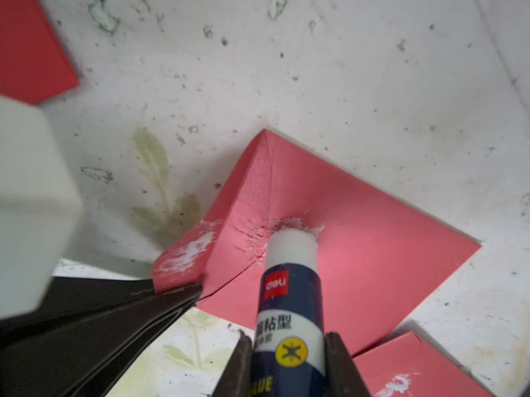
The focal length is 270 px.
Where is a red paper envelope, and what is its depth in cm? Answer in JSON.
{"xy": [389, 254], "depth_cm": 13.2}
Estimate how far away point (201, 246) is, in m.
0.116
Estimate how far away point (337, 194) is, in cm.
12.0
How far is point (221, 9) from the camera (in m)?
0.094
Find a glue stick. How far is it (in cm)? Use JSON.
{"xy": [287, 391], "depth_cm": 7.2}
